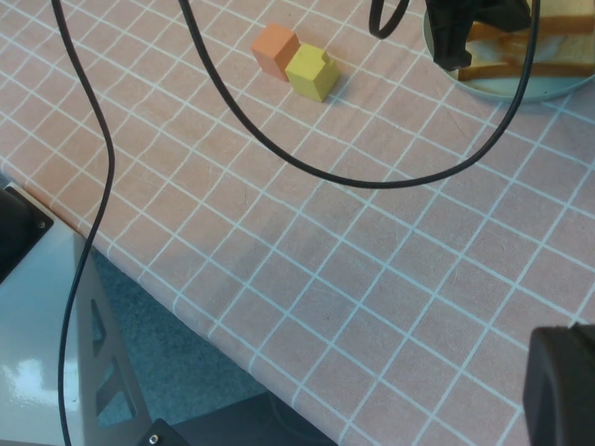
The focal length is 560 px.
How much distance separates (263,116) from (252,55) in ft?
0.281

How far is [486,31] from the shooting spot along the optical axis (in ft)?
1.590

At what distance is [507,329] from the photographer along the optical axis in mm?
419

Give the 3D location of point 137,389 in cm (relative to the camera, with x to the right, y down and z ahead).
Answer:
(-19.1, 20.2, 69.5)

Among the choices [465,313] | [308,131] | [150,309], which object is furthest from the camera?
[150,309]

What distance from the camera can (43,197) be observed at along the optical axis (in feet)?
2.047

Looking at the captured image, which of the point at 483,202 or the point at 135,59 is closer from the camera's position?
the point at 483,202

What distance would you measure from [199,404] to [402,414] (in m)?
0.976

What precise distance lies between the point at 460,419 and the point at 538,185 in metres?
0.203

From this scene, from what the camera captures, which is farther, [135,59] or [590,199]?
[135,59]

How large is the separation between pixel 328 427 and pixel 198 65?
41.5 cm

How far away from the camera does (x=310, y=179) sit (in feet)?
1.745

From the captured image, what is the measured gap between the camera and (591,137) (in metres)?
0.463

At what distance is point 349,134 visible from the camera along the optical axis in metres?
0.540

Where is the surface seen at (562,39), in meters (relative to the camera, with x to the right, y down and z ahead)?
(0.232, -0.162, 0.482)

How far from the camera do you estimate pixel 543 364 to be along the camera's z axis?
92 mm

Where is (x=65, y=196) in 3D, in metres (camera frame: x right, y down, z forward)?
(-0.242, -0.027, 0.616)

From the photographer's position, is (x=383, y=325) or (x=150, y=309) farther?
(x=150, y=309)

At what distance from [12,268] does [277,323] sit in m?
0.286

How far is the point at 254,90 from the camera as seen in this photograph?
60.0 centimetres

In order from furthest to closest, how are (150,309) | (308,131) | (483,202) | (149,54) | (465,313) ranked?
(150,309)
(149,54)
(308,131)
(483,202)
(465,313)

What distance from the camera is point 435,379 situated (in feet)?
1.381

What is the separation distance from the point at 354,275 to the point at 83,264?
27.2 cm
